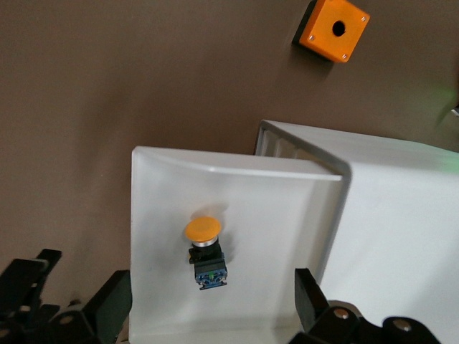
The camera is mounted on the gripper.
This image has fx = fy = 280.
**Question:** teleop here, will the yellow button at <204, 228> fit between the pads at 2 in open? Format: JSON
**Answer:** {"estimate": true}

